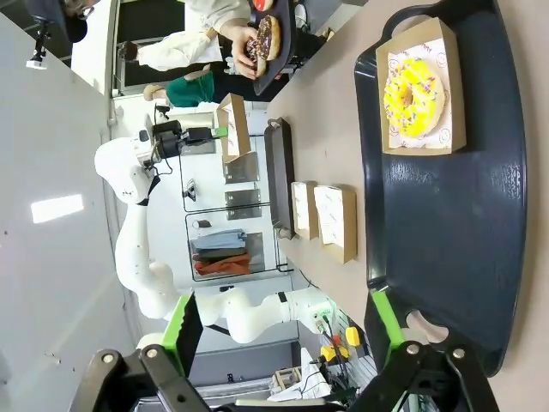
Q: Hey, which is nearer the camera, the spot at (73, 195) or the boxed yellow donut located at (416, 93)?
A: the boxed yellow donut located at (416, 93)
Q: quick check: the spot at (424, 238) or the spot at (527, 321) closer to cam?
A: the spot at (527, 321)
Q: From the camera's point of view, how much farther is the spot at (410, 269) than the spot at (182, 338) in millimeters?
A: 300 mm
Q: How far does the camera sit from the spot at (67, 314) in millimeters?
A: 2290 mm
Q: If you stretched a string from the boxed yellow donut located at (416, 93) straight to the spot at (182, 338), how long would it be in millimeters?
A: 320 mm
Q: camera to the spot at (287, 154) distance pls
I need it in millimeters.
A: 933 mm
